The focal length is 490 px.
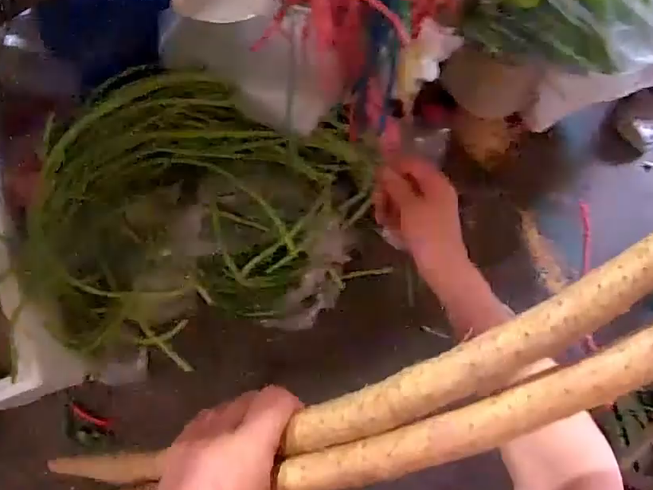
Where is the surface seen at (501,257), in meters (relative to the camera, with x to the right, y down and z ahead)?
(0.326, 0.016, 0.871)

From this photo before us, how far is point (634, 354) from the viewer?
0.637ft

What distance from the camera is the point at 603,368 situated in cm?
19.8

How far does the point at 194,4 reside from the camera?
0.252 metres

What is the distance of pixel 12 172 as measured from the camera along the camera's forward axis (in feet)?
1.741

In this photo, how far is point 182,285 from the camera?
2.194ft

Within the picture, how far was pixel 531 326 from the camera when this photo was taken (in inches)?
8.12

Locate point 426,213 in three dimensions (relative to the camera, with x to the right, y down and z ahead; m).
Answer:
(0.098, -0.032, 0.472)

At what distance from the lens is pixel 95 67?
1.743 feet

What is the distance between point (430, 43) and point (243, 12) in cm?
20.4

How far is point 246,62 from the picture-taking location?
547 millimetres

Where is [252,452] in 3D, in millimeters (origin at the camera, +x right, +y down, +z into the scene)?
(-37, 107, 234)

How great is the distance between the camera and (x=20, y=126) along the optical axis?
530mm
